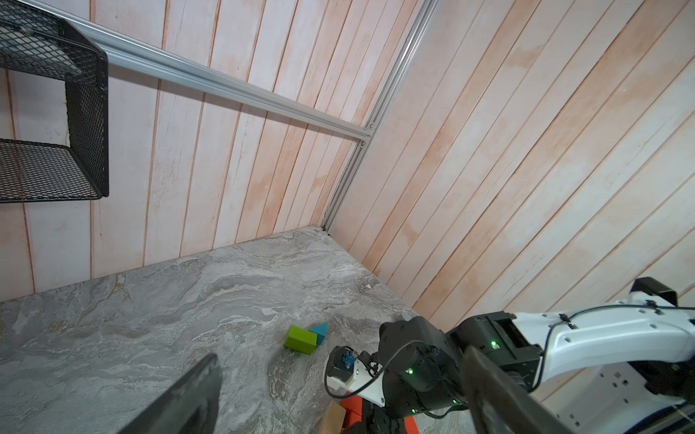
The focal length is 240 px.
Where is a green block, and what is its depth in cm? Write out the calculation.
Location: (300, 339)
Edge pixels: (287, 335), (316, 345)
Size in the image = sqrt((316 - 287)^2 + (345 - 335)^2) = 31 px
Actual size ≈ 6.2 cm
Distance from the camera = focal length * actual size / size in the image = 240 * 6.2 / 31 = 48.0 cm
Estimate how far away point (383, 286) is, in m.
0.82
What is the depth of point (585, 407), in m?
0.39
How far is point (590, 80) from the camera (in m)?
0.59
